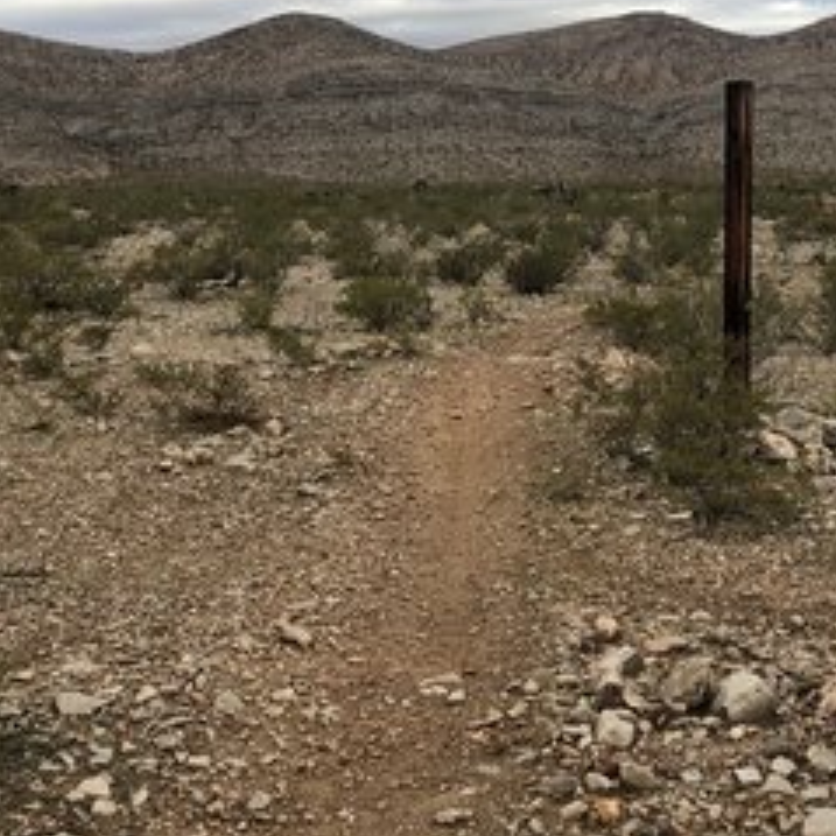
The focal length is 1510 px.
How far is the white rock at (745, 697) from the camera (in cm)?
601.6
